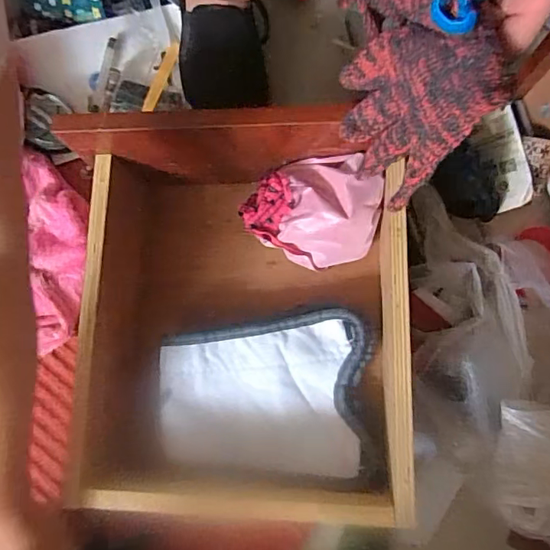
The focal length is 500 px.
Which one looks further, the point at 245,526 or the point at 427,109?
the point at 245,526

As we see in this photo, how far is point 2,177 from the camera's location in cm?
23.0

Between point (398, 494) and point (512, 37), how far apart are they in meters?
0.317

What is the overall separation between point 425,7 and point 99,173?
29.5 centimetres

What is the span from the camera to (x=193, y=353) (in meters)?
0.446

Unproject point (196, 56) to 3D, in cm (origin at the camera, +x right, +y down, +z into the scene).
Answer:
(-8.6, -24.0, 54.6)

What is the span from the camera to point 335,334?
44.3 centimetres

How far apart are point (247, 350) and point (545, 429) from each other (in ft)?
0.784

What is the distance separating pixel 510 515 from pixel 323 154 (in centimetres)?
31.9

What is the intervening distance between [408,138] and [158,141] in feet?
0.728

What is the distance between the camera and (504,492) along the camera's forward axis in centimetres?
33.6

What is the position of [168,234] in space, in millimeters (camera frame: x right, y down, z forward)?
(-104, -40, 490)

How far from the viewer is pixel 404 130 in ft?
1.062

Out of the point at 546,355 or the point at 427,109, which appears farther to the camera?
the point at 546,355

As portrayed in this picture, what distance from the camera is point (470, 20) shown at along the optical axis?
27.7 cm

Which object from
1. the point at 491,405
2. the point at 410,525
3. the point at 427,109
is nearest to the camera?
the point at 427,109

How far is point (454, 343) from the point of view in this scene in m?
0.431

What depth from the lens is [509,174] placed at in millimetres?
509

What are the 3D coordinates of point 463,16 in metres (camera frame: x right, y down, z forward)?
(0.106, -0.146, 0.278)

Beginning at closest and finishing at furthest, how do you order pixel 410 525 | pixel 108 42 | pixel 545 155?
pixel 410 525 < pixel 545 155 < pixel 108 42

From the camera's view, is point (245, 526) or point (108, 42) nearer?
point (245, 526)

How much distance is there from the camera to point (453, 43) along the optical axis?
0.966ft

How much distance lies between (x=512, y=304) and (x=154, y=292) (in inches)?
13.11
